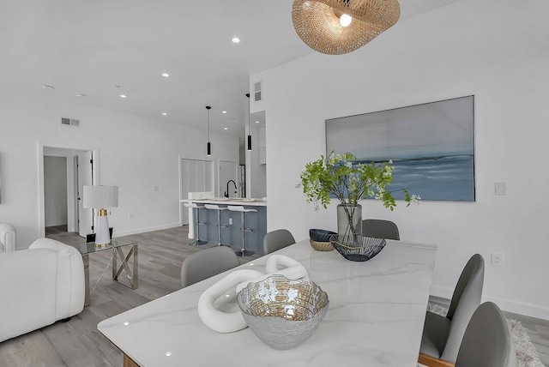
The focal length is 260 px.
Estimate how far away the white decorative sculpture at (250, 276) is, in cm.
92.3
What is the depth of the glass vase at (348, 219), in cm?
158.7
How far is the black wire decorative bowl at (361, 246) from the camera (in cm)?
156.5
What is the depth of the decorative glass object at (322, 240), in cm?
182.0
